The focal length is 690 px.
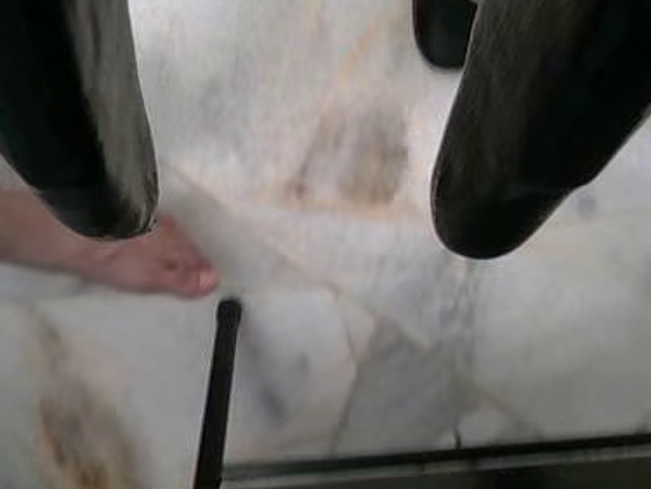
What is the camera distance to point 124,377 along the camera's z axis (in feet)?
2.27

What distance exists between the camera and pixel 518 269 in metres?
0.63

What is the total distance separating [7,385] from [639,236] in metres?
0.65

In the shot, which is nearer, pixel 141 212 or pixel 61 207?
pixel 61 207

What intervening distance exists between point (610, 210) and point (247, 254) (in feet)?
1.07

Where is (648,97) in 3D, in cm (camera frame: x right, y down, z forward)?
(3.4, -1.5, 7.5)

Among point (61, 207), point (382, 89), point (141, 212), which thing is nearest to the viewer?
point (61, 207)

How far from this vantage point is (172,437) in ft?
2.26

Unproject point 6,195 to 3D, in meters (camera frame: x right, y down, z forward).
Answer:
(-0.263, -0.041, 0.558)

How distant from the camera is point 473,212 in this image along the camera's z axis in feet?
0.32

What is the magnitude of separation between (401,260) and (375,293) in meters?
0.04

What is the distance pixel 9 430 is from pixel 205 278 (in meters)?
0.32

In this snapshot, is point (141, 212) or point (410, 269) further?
point (410, 269)

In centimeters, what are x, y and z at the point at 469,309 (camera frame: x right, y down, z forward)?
(13.2, 6.0, 64.2)

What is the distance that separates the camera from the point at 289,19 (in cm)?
62.5

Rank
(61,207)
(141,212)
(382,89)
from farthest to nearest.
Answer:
(382,89) → (141,212) → (61,207)

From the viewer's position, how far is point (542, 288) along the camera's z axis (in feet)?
2.08

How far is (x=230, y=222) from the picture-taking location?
657 millimetres

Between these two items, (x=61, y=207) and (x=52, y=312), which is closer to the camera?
(x=61, y=207)

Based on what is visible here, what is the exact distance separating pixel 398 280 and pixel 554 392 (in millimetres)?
177

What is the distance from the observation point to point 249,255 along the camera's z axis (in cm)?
66.0

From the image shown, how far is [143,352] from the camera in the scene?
2.250ft

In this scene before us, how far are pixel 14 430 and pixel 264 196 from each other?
392 mm
